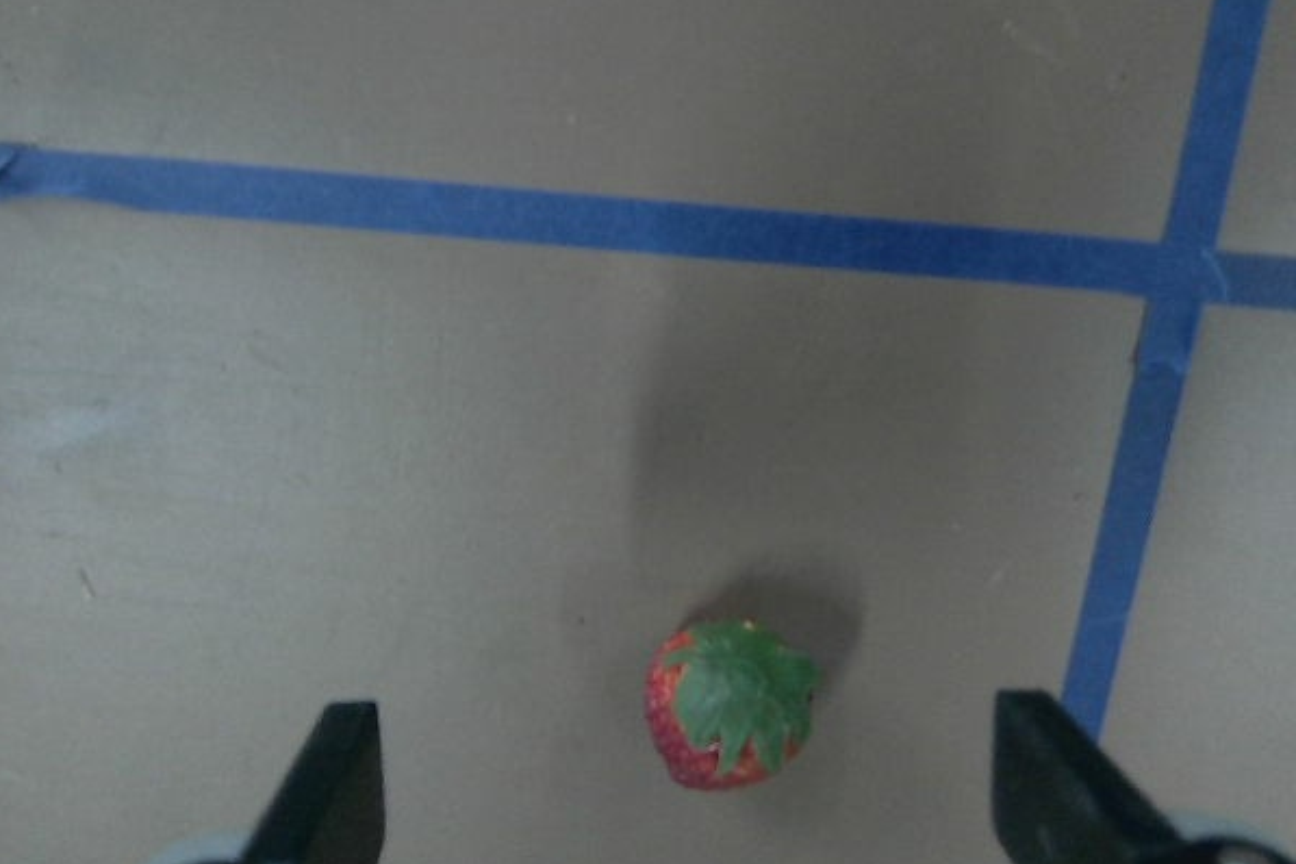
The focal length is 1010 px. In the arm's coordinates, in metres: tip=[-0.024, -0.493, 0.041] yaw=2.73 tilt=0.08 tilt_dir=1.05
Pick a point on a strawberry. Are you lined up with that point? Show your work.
Strawberry: at (728, 691)
Spot straight below the gripper: (668, 596)
Offset right in the picture ≈ 0.010 m
Offset up in the picture ≈ -0.008 m
Picture right, in the arm's axes = (cos(yaw), sin(yaw)) = (cos(2.73), sin(2.73)) = (-0.916, 0.400)
Picture up, in the arm's axes = (-sin(yaw), cos(yaw)) = (-0.400, -0.916)
Move = offset right × picture right + offset up × picture up = 0.010 × (-0.916, 0.400) + (-0.008) × (-0.400, -0.916) = (-0.006, 0.011) m
New position = tip + move = (-0.024, -0.493) + (-0.006, 0.011) = (-0.030, -0.482) m
Length of the move = √((-0.006)² + 0.011²) = 0.013 m
Lined up (within 0.02 m)? 0.013 < 0.02, so yes
